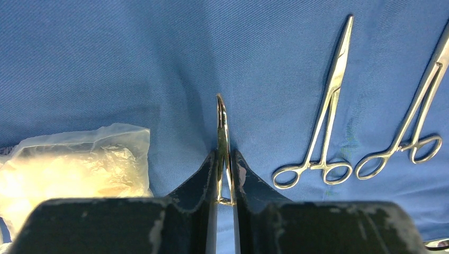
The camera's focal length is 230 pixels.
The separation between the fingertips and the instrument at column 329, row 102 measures 7.1 cm.
